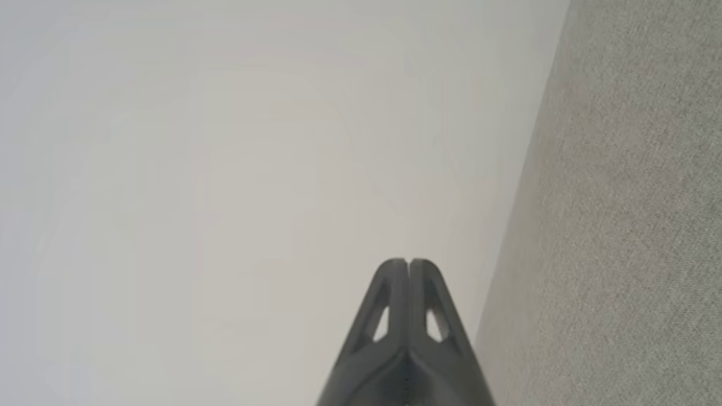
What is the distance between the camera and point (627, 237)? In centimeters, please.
Somewhere near 22.9 cm.
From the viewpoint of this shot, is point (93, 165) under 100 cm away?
Yes
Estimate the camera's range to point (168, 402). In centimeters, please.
I'd say 70.3 cm.
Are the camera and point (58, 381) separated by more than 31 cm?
Yes
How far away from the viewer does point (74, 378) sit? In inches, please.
Roughly 26.5 in from the viewpoint.
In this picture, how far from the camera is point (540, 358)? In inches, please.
Close to 12.7 in.
